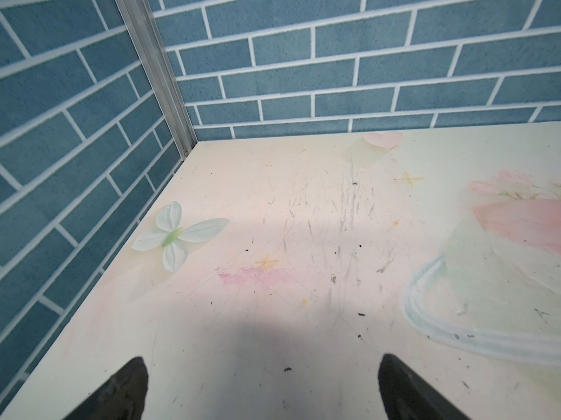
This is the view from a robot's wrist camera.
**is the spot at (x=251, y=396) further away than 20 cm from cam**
Nope.

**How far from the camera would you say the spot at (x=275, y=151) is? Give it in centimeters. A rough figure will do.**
38 cm, roughly.

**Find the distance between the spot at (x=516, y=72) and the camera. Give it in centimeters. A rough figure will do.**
The camera is 35 cm from the spot at (x=516, y=72).

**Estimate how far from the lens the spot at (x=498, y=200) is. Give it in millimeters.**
It's 265 mm away.

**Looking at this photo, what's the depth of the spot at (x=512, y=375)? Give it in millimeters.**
Somewhere near 154 mm.

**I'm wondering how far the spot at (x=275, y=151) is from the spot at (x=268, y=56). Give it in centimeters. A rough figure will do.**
The distance is about 13 cm.

